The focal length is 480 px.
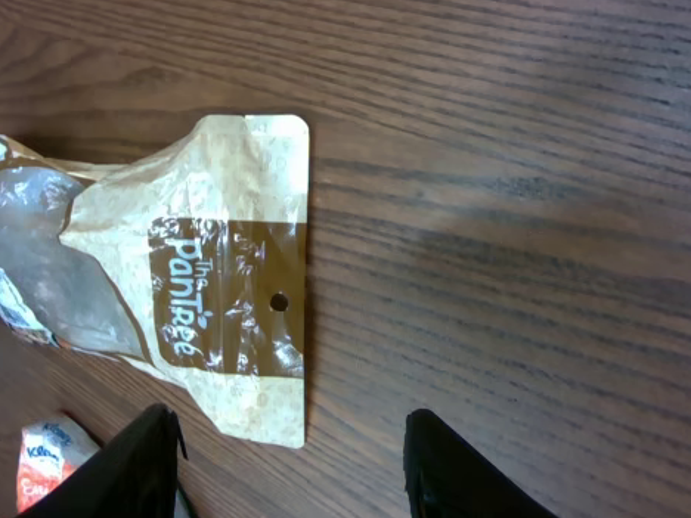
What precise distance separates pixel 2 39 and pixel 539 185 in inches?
12.07

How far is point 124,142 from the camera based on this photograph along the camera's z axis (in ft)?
0.79

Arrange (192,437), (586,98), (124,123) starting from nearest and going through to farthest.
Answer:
(586,98), (124,123), (192,437)

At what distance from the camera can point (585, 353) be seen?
0.567ft

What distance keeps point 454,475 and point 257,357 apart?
0.15 meters

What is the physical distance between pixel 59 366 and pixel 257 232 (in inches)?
7.94

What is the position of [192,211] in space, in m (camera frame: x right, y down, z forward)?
(-0.063, -0.019, 0.192)

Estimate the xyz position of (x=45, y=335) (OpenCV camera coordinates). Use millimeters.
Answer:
(-170, 44, 256)

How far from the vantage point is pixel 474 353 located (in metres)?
0.19

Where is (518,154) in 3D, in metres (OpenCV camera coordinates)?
(0.059, -0.036, 0.169)

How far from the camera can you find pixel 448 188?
0.18 metres

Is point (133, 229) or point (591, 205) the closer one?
point (591, 205)

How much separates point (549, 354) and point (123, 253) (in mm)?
173

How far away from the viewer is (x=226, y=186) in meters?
0.19

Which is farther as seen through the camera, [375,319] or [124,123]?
[124,123]

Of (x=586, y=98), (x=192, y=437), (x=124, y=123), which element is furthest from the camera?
(x=192, y=437)

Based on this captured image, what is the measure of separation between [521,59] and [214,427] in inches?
8.70

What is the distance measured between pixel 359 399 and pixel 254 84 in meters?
0.14

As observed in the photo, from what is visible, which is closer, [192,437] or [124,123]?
[124,123]

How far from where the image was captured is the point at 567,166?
0.539ft

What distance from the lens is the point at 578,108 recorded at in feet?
0.53

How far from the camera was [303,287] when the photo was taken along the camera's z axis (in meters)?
0.20

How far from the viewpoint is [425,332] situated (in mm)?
195
